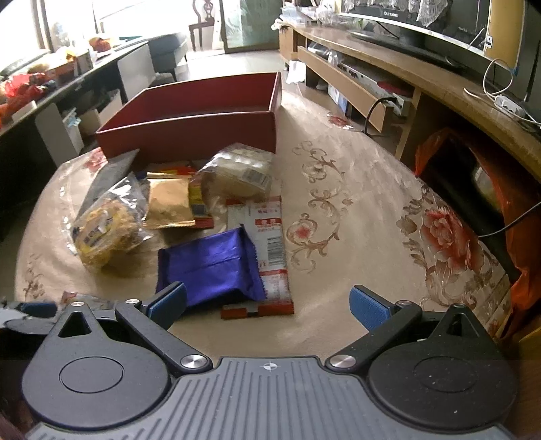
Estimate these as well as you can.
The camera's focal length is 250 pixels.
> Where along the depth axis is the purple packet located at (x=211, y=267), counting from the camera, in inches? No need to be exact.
9 in
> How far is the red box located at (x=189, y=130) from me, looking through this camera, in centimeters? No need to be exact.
30 cm
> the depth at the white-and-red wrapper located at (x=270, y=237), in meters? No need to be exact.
0.25 m
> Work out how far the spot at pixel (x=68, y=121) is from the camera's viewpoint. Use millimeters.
583 mm
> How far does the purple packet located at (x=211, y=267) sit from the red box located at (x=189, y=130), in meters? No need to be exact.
0.19 m
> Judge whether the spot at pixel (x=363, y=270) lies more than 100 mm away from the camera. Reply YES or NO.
YES
